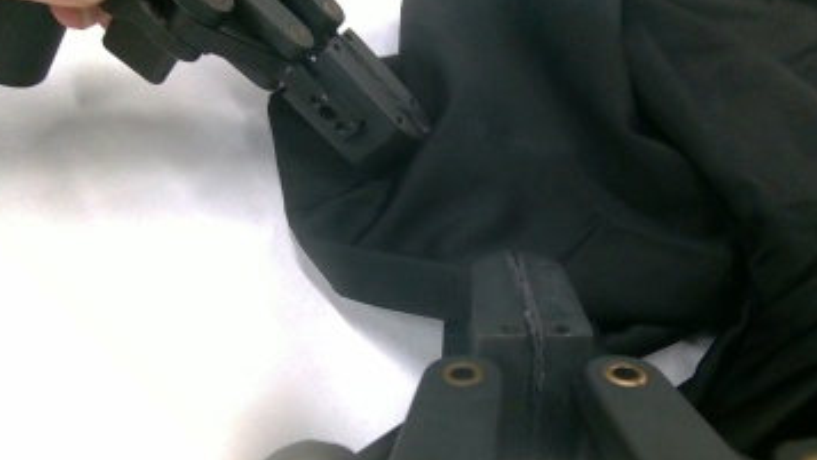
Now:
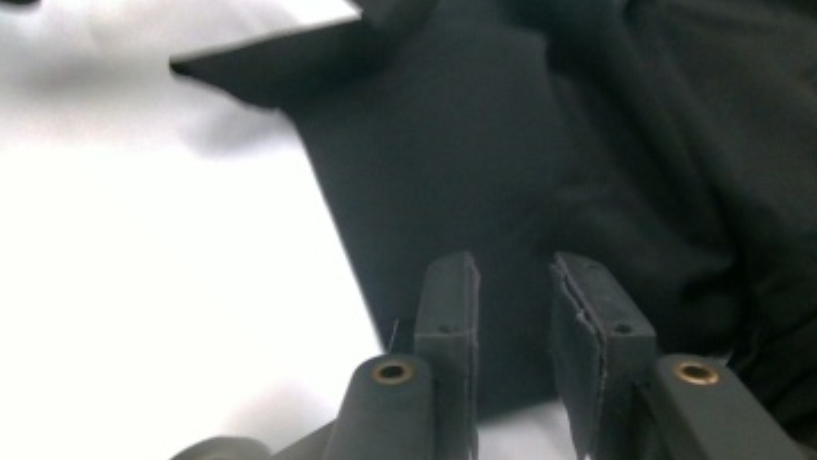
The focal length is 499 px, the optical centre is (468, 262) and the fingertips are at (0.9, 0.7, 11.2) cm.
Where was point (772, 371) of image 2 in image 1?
[762, 337]
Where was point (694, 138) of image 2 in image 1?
[676, 120]
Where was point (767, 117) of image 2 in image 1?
[749, 97]
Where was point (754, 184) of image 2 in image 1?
[736, 159]
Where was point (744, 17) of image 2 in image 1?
[735, 2]
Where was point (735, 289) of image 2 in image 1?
[728, 263]
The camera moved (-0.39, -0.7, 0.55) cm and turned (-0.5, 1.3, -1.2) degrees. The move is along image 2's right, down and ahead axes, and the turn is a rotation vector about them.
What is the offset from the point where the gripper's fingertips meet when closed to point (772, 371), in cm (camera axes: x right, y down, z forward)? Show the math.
In image 1: (762, 337)
Lens distortion: small
Corrected for the turn = (762, 337) rotated by (0.5, -1.3, 1.2) degrees = (745, 338)
Shift in y = 338 − 371 = -33 px
Pixels from centre = 338 − 262 = 76 px
Depth = (focal length × move down − pixels from centre × move ahead) ÷ shift = (499 × (-0.7) − 76 × 0.55) ÷ (-33) = (-349.3 − 41.8) ÷ (-33) = -391.1 ÷ (-33) = 11.9 cm
Right of the camera = (x − centre x) × depth ÷ focal length = (772 − 468) × 11.9 ÷ 499 = 7.2 cm
Down from the camera = (y − centre y) × depth ÷ focal length = (371 − 262) × 11.9 ÷ 499 = 2.6 cm
From the fingertips = (right, down, depth) − fingertips = (7.2, 2.6, 11.9) − (0.9, 0.7, 11.2) = (6.3, 1.9, 0.7) cm
Would the fingertips close on that exact spot? no
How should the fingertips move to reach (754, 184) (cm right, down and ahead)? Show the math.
In image 1: (736, 159)
Lens distortion: small
Corrected for the turn = (736, 159) rotated by (0.5, -1.3, 1.2) degrees = (724, 161)
Shift in x = 724 − 754 = -30 px
Pixels from centre = 724 − 468 = 256 px
Depth = (focal length × move right − pixels from centre × move ahead) ÷ shift = (499 × (-0.39) − 256 × 0.55) ÷ (-30) = (-194.61 − 140.8) ÷ (-30) = -335.41 ÷ (-30) = 11.2 cm
Right of the camera = (x − centre x) × depth ÷ focal length = (754 − 468) × 11.2 ÷ 499 = 6.4 cm
Down from the camera = (y − centre y) × depth ÷ focal length = (184 − 262) × 11.2 ÷ 499 = -1.8 cm
From the fingertips = (right, down, depth) − fingertips = (6.4, -1.8, 11.2) − (0.9, 0.7, 11.2) = (5.5, -2.5, 0.0) cm
Would the fingertips close on that exact spot? no
